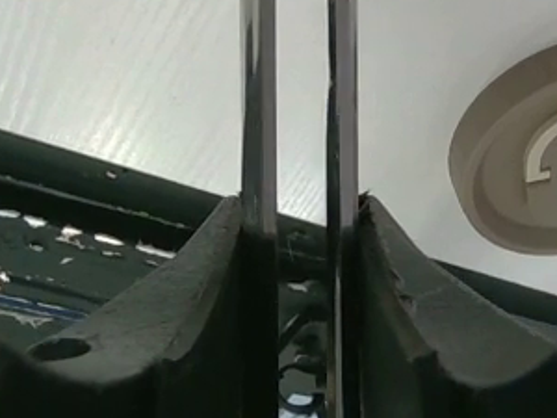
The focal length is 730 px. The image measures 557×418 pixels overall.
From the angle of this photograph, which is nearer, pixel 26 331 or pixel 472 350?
pixel 472 350

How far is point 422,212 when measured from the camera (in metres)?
0.35

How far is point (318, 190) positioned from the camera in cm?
33.8

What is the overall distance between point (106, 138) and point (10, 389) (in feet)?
0.91

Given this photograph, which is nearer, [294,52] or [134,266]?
[294,52]

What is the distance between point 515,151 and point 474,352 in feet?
0.83

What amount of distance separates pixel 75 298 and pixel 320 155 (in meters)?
0.15

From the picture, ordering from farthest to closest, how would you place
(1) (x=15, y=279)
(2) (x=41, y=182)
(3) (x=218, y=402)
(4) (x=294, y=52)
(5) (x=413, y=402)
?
1. (1) (x=15, y=279)
2. (2) (x=41, y=182)
3. (4) (x=294, y=52)
4. (3) (x=218, y=402)
5. (5) (x=413, y=402)

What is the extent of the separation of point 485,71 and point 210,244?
213mm

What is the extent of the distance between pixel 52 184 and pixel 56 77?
0.229ft

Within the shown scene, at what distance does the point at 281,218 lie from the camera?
0.36 meters

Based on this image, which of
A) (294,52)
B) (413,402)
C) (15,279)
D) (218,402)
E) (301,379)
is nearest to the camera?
(413,402)

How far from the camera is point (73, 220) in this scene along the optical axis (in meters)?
0.34

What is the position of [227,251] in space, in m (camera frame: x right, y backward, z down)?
(-0.008, -0.111, 0.006)

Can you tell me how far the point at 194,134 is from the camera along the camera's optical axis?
0.31 meters

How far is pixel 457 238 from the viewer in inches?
14.60

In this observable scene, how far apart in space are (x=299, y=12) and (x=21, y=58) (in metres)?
0.11

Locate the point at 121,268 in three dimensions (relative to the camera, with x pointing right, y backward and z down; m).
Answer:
(-0.076, -0.364, 0.028)

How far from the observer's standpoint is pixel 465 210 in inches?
13.15

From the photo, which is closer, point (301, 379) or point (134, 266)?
point (134, 266)

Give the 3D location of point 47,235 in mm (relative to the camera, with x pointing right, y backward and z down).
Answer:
(-107, -343, 11)

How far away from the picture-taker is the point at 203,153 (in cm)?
31.5

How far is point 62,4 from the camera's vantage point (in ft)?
0.85
